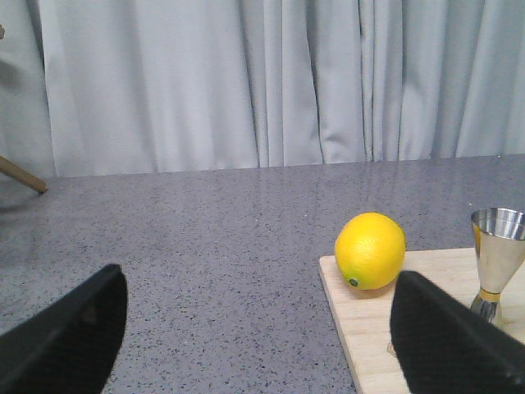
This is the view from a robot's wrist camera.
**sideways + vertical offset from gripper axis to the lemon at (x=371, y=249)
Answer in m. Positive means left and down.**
-0.105, 0.122

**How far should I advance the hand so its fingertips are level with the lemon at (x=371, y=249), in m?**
0.235

